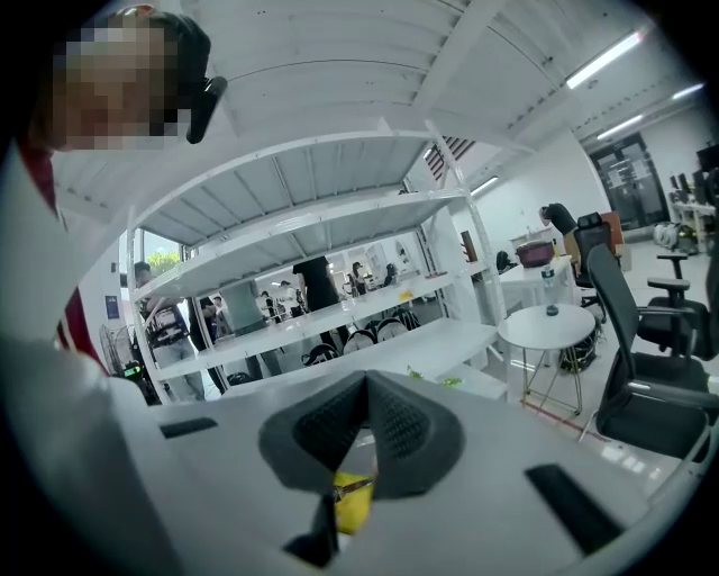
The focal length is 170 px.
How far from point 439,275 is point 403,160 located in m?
0.901

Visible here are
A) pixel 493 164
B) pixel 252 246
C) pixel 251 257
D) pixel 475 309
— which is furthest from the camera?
pixel 493 164

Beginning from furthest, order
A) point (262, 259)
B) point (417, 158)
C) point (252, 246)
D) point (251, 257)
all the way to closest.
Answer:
point (417, 158)
point (262, 259)
point (251, 257)
point (252, 246)

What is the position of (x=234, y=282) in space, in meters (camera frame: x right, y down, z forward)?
(-0.986, -0.024, 1.098)

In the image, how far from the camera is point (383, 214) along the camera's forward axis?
33.01 inches

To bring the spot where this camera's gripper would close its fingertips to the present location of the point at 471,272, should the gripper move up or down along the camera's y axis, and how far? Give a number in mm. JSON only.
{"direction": "up", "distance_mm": 124}

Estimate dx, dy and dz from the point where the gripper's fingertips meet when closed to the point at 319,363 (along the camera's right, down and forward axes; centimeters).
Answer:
(-34.8, 56.2, 114.1)

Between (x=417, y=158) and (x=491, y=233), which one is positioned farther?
(x=491, y=233)

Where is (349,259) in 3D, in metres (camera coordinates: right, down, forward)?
(-0.520, -0.961, 5.998)

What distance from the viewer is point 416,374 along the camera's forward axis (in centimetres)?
48.8

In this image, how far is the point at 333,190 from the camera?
121.4 cm

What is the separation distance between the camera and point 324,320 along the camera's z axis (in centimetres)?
65.5

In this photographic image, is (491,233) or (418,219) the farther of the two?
(491,233)

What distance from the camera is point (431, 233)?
4.428ft

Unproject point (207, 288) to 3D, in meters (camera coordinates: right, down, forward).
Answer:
(-1.178, 0.018, 1.001)

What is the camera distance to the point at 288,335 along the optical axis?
621 millimetres

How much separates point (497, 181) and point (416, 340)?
5254mm

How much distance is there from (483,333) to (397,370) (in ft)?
1.943

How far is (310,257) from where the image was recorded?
4.035 feet

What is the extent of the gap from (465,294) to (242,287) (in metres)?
2.143

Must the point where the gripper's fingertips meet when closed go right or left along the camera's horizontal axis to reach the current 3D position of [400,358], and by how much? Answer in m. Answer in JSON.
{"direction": "right", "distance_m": 0.233}

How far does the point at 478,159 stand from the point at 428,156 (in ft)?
5.578

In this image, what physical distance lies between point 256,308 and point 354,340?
1106 mm

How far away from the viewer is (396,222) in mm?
1089

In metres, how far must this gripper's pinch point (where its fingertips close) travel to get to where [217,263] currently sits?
0.929

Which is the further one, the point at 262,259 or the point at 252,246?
the point at 262,259

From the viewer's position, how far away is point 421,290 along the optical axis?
0.742 meters
